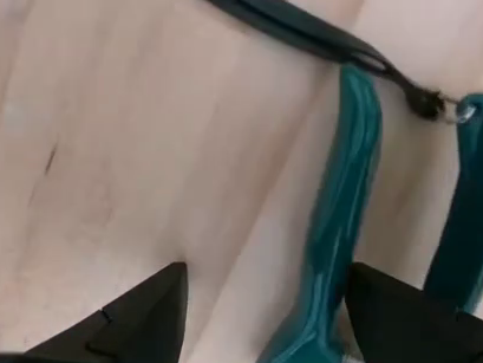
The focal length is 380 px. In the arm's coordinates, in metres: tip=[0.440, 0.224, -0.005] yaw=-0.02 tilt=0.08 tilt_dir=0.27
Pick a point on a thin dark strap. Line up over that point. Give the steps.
Thin dark strap: at (327, 36)
Spot straight below the gripper: (268, 279)
Offset right in the picture: about 0.011 m
Offset up in the picture: about 0.064 m
Picture right, in the arm's axes = (cos(yaw), sin(yaw)) = (cos(-0.02), sin(-0.02)) = (1.000, -0.020)
Picture up, in the arm's axes = (-sin(yaw), cos(yaw)) = (0.020, 1.000)
Move = offset right * picture right + offset up * picture up = 0.011 * (1.000, -0.020) + 0.064 * (0.020, 1.000) = (0.012, 0.064) m
Goal = tip + move = (0.440, 0.224) + (0.012, 0.064) = (0.452, 0.288) m
Distance to move = sqrt(0.012^2 + 0.064^2) = 0.065 m
Already lined up (within 0.02 m)? 0.065 >= 0.02, so no
